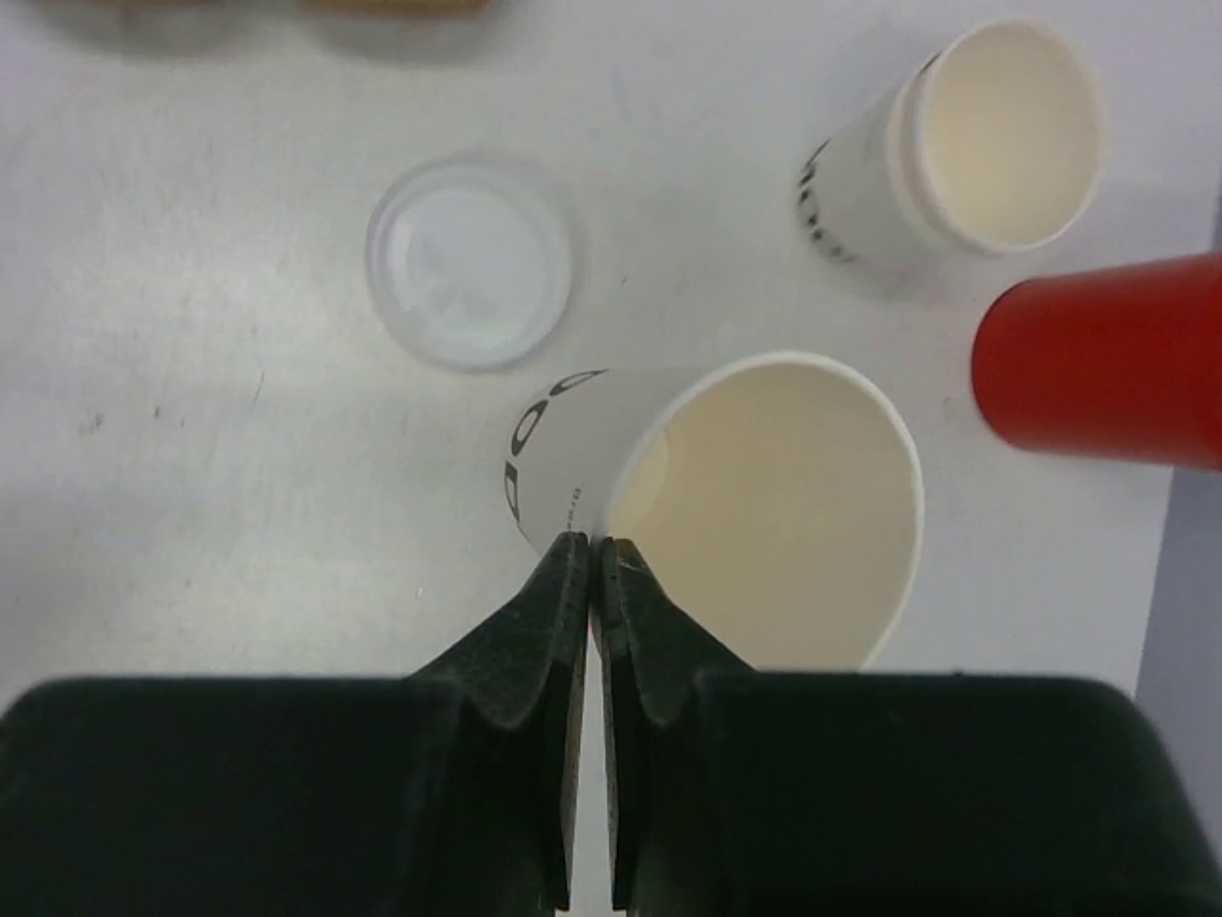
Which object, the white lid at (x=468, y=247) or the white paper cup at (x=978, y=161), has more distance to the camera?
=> I'd go with the white lid.
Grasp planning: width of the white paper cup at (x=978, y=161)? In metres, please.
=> About 0.081 metres, judging by the image.
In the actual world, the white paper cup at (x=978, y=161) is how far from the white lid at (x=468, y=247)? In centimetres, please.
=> ~22.3 centimetres
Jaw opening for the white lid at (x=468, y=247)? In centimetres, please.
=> About 9.7 centimetres.
